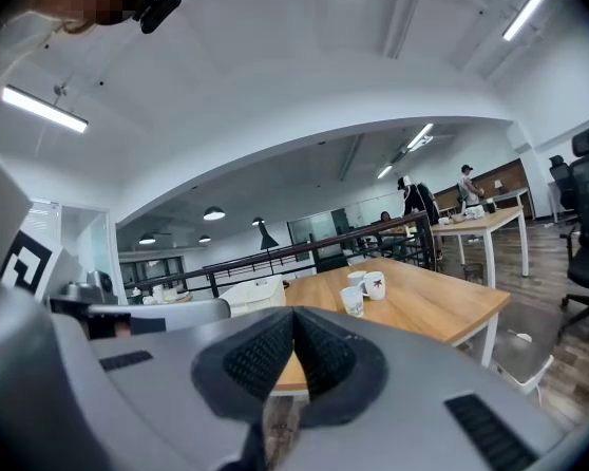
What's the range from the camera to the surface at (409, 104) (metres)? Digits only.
1.40
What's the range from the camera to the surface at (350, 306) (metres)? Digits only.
0.47
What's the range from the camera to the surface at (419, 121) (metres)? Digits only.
1.47
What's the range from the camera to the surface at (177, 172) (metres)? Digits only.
1.80
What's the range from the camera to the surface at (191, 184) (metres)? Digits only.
1.84
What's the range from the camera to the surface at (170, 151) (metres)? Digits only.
1.83
